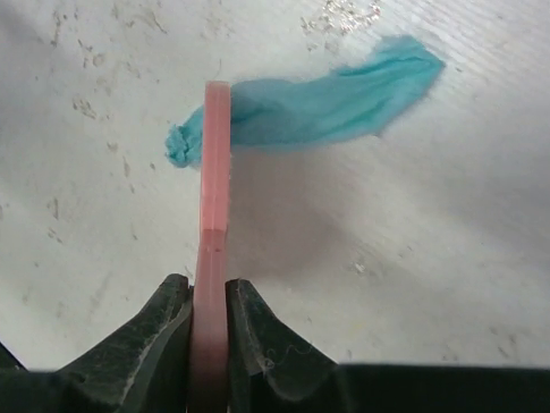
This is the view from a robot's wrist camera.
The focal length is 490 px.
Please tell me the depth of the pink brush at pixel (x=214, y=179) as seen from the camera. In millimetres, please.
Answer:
156 mm
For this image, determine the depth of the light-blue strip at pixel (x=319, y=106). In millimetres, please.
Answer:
257 mm
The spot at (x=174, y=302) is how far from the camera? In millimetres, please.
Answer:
111 mm
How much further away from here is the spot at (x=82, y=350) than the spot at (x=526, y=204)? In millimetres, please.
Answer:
123 mm
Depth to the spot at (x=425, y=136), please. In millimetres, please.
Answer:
245 mm
